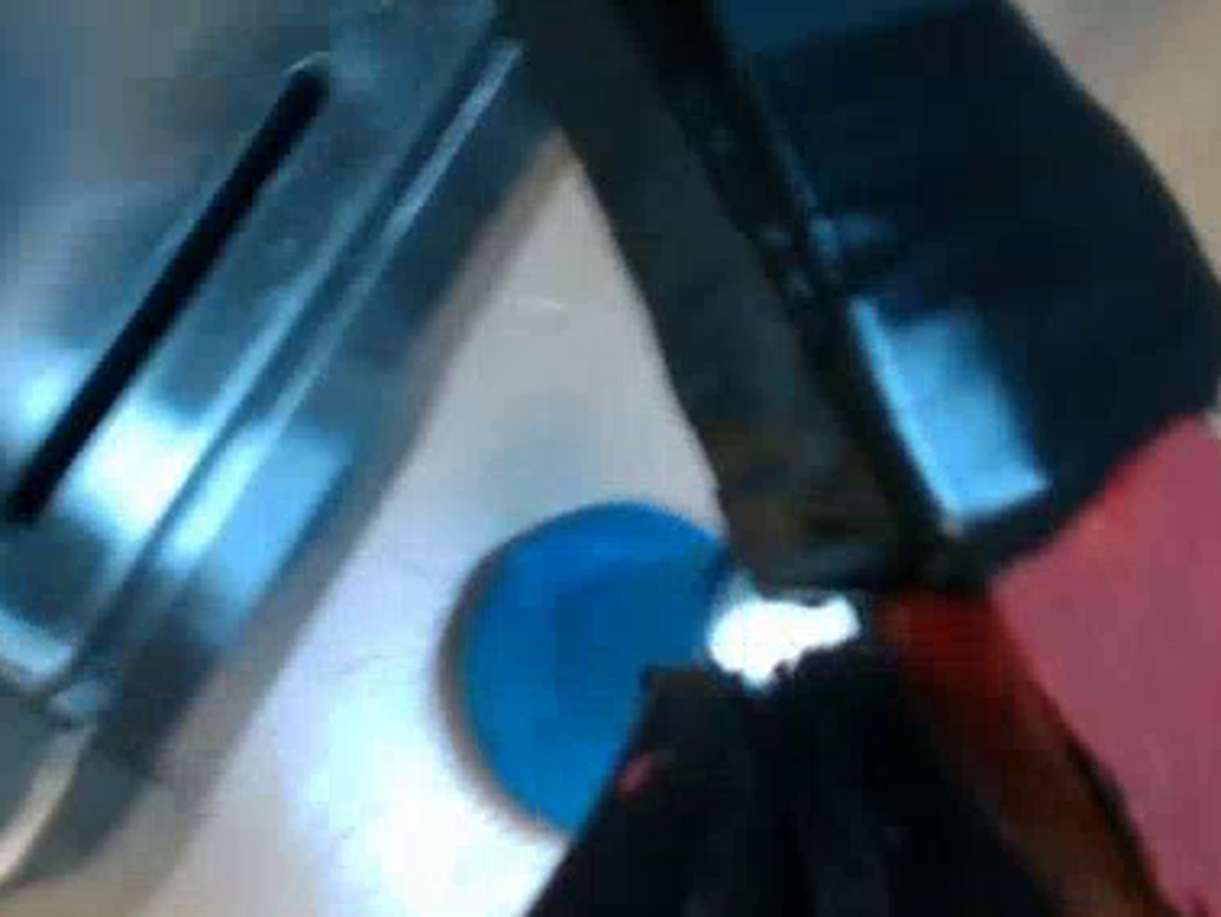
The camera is 279 millimetres above the work surface.
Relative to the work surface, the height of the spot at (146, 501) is 56 millimetres.
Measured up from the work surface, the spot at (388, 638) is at 0 millimetres.
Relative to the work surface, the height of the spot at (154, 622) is 55 millimetres.
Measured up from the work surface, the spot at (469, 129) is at 54 millimetres.
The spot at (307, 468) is 52 millimetres above the work surface.
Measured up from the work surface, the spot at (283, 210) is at 55 millimetres.
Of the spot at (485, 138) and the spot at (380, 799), the spot at (380, 799) is lower.
